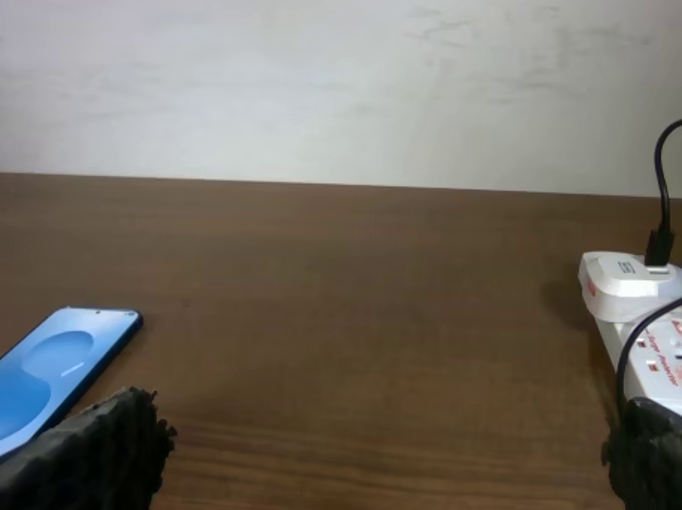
the white adapter near (679, 375) fingertip range (millimeters): 280
gripper approach distance the phone near (18, 398) (millimeters): 162
L/R offset from the fingertips to the phone near (18, 398) (millimeters): 238 left
